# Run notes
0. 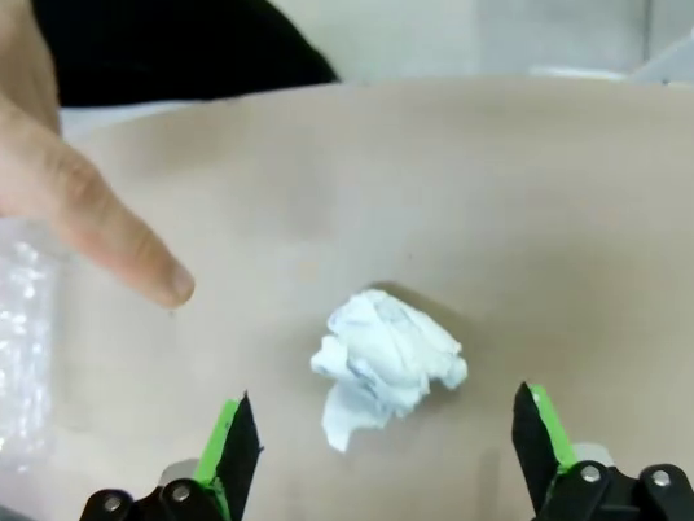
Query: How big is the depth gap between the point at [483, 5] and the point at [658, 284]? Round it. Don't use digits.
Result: seventy-five centimetres
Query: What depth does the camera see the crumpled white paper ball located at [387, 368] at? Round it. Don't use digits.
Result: seventeen centimetres
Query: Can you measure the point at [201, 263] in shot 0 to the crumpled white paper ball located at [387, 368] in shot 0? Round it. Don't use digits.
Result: ten centimetres
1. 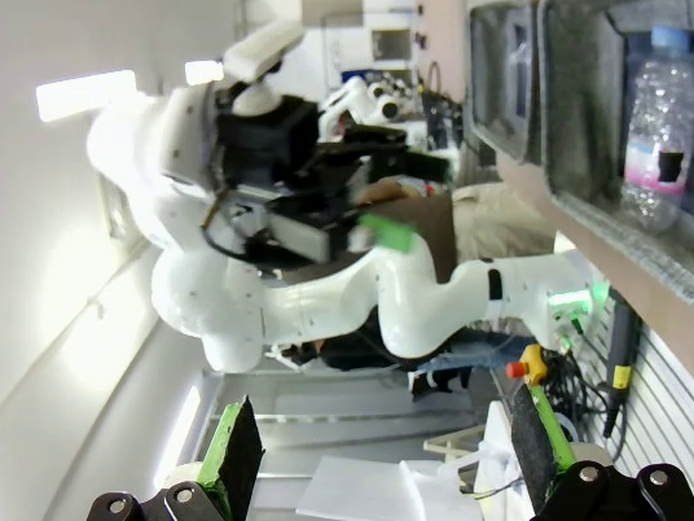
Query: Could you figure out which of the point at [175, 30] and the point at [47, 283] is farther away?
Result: the point at [175, 30]
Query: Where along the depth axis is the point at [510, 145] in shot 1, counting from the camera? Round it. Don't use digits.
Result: sixty-seven centimetres
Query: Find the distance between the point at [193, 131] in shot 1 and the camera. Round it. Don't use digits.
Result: thirty-four centimetres
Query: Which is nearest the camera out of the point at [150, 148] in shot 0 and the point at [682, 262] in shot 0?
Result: the point at [682, 262] in shot 0
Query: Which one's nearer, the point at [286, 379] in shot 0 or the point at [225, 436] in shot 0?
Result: the point at [225, 436] in shot 0
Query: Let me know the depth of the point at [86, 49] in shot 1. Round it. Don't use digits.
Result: two hundred twenty-two centimetres
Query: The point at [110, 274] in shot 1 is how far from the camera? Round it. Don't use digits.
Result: two hundred forty-eight centimetres
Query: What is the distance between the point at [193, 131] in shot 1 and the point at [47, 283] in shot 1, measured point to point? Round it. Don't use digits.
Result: two hundred three centimetres
